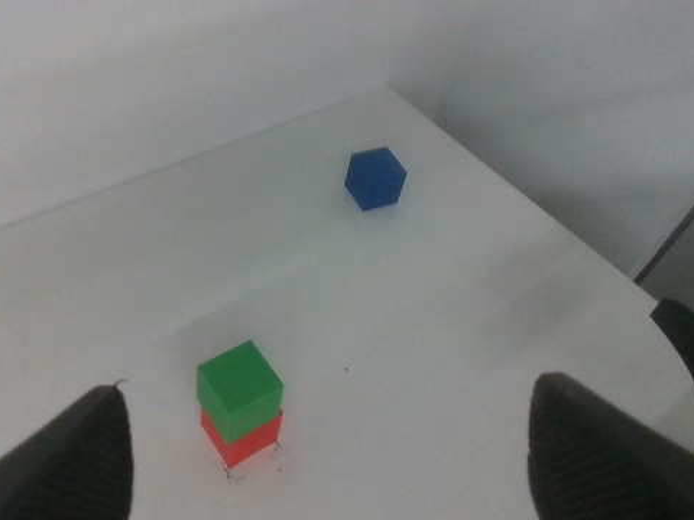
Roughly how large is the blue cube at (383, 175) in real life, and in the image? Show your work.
True size ~ 7.6 cm
Edges: (346, 185), (405, 170)
Apparent size = sqrt((405 - 346)**2 + (185 - 170)**2) = 61 px
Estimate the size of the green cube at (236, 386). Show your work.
True size ~ 6.7 cm
Edges: (219, 355), (259, 425)
Apparent size = sqrt((259 - 219)**2 + (425 - 355)**2) = 81 px
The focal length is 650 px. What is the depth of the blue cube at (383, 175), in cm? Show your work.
Distance from the camera = focal length * true size / apparent size = 650 * 7.6 / 61 = 81.0 cm
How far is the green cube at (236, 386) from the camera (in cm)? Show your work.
Distance from the camera = focal length * true size / apparent size = 650 * 6.7 / 81 = 53.8 cm
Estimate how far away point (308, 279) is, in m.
0.711
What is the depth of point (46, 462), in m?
0.087
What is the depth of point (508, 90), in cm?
99.1
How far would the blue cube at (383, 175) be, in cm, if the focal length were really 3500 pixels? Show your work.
Distance from the camera = focal length * true size / apparent size = 3500 * 7.6 / 61 = 436.1 cm
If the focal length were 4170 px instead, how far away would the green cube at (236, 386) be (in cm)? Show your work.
Distance from the camera = focal length * true size / apparent size = 4170 * 6.7 / 81 = 344.9 cm
